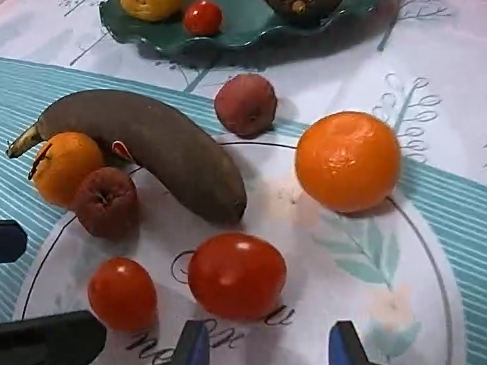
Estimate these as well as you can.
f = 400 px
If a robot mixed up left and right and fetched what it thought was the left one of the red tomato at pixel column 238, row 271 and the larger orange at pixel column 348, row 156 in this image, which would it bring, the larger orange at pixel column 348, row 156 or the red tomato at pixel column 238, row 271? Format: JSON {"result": "the larger orange"}
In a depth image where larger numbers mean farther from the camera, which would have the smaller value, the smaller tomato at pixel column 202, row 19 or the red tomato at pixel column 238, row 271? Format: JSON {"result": "the red tomato"}
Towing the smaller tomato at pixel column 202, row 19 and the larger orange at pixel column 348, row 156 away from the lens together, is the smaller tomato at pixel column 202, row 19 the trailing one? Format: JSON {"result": "no"}
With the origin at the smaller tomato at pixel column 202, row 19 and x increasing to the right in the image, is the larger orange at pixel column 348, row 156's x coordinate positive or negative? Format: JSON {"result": "positive"}
